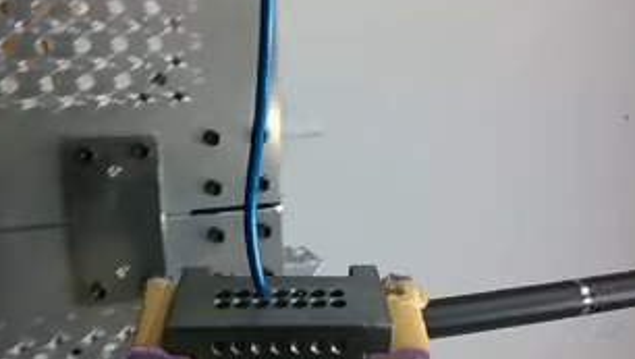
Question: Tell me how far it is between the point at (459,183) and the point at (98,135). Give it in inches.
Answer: Approx. 10.3 in

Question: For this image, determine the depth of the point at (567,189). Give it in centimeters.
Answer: Approx. 50.3 cm

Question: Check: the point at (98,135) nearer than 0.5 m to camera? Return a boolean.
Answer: True

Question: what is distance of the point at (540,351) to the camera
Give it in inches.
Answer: Approx. 20.0 in

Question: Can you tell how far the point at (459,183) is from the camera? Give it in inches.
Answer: Approx. 18.6 in

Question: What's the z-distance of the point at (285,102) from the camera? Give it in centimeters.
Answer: Approx. 41.4 cm

